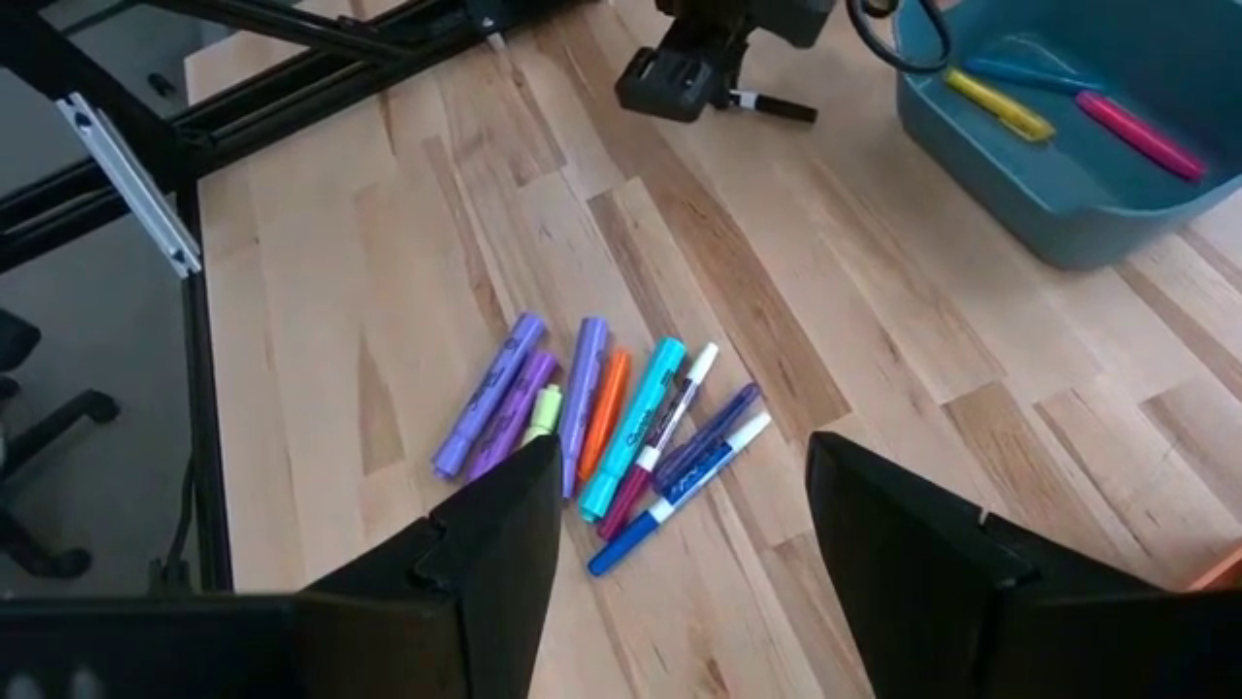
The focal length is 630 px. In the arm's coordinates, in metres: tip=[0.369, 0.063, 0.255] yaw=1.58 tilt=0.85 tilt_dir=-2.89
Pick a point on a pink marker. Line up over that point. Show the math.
Pink marker: at (1153, 144)
Where the gripper would land: (784, 594)
Error right in the image: about 0.253 m
Error up in the image: about 0.257 m
Image right, in the arm's axes = (cos(yaw), sin(yaw)) = (cos(1.58), sin(1.58)) = (-0.009, 1.000)
Image up, in the arm's axes = (-sin(yaw), cos(yaw)) = (-1.000, -0.009)
Move = error right * image right + error up * image up = 0.253 * (-0.009, 1.000) + 0.257 * (-1.000, -0.009) = (-0.259, 0.251) m
Target = tip + move = (0.369, 0.063) + (-0.259, 0.251) = (0.110, 0.314) m
Length of the move = sqrt((-0.259)^2 + 0.251^2) = 0.361 m
Already lined up (within 0.02 m)? 0.361 >= 0.02, so no
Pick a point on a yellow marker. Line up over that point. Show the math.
Yellow marker: at (1023, 123)
Where the gripper would land: (784, 594)
Error right in the image: about 0.187 m
Error up in the image: about 0.288 m
Image right, in the arm's axes = (cos(yaw), sin(yaw)) = (cos(1.58), sin(1.58)) = (-0.009, 1.000)
Image up, in the arm's axes = (-sin(yaw), cos(yaw)) = (-1.000, -0.009)
Move = error right * image right + error up * image up = 0.187 * (-0.009, 1.000) + 0.288 * (-1.000, -0.009) = (-0.290, 0.184) m
Target = tip + move = (0.369, 0.063) + (-0.290, 0.184) = (0.079, 0.247) m
Length of the move = sqrt((-0.290)^2 + 0.184^2) = 0.343 m
Already lined up (within 0.02 m)? 0.343 >= 0.02, so no
